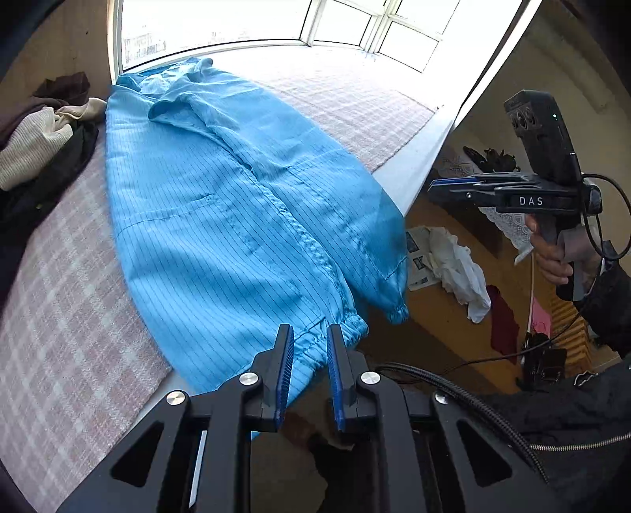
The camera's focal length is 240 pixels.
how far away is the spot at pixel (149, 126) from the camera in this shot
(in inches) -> Roughly 8.6 inches.
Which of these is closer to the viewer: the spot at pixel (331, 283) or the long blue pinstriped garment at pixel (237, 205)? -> The spot at pixel (331, 283), by the look of it.
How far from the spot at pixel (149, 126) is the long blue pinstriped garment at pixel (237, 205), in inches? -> Straight line: 7.9 inches.
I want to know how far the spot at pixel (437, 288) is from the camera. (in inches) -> That's 28.5 inches.
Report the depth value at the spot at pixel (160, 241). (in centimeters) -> 13.9 centimeters from the camera.
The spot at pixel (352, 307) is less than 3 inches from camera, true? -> No
